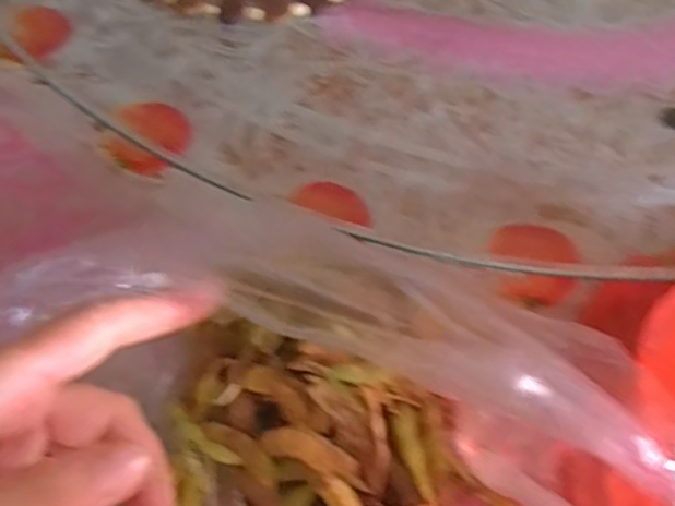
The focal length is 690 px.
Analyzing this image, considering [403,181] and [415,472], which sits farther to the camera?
[403,181]

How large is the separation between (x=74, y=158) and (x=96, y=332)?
164 mm

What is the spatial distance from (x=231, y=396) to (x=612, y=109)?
0.852ft

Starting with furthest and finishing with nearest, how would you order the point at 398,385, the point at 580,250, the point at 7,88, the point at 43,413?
the point at 7,88
the point at 580,250
the point at 398,385
the point at 43,413

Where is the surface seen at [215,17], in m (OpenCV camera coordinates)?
(-0.070, -0.138, 0.401)

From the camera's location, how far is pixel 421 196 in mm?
354

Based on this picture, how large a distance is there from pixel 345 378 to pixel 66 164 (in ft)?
0.660

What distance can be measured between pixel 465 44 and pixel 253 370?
0.788 ft

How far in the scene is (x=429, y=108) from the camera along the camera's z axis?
1.249 feet

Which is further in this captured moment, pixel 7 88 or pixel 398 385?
pixel 7 88

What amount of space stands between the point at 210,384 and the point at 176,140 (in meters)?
0.142

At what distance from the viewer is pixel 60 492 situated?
7.89 inches

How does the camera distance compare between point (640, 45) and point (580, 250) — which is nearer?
point (580, 250)

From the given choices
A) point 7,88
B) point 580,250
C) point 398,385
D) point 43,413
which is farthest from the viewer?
point 7,88

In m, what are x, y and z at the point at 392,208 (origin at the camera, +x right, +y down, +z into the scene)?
(0.029, -0.023, 0.348)

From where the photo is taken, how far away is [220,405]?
27.8 cm

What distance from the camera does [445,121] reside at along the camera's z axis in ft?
1.234

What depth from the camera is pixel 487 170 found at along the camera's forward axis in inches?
14.18

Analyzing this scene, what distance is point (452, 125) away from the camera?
0.375 meters

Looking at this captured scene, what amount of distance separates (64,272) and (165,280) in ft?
0.104

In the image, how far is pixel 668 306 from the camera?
0.254 m

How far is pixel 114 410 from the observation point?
23.7 centimetres

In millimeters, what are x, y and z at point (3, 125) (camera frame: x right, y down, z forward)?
(-176, -69, 381)
